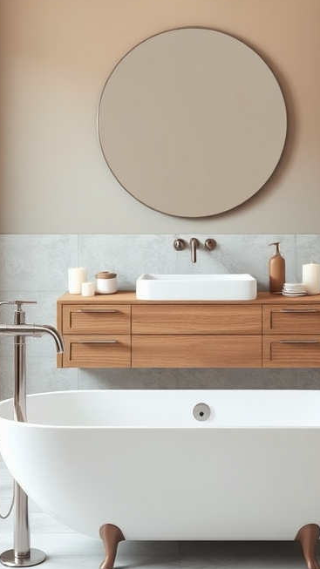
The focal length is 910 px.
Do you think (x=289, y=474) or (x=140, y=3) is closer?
(x=289, y=474)

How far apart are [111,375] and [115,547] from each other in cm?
181

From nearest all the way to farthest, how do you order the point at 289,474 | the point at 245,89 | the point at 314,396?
the point at 289,474, the point at 314,396, the point at 245,89

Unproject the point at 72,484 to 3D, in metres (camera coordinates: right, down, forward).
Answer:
(-0.30, 0.68, 3.12)

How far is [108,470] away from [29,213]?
2.16 m

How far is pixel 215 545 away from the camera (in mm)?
3442

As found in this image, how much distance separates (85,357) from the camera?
4480mm

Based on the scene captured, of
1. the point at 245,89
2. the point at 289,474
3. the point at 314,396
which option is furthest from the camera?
the point at 245,89

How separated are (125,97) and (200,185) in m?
0.63

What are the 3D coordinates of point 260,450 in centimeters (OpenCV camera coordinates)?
(33, 55, 304)

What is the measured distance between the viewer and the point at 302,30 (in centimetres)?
481

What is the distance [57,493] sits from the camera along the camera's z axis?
315 centimetres

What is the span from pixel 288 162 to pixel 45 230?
1.37 m

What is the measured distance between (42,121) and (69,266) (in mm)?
798

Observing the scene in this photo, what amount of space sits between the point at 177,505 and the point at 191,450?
0.22 m

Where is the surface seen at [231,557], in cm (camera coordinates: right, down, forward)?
(26, 99, 333)

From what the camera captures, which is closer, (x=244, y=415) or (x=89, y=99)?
(x=244, y=415)

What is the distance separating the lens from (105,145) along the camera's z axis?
15.9 feet

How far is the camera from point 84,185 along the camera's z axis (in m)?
4.91

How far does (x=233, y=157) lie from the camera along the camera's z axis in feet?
15.9

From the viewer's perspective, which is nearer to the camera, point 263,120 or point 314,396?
point 314,396

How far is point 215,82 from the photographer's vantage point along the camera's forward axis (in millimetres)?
4828

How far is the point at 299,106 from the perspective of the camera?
4.84 metres
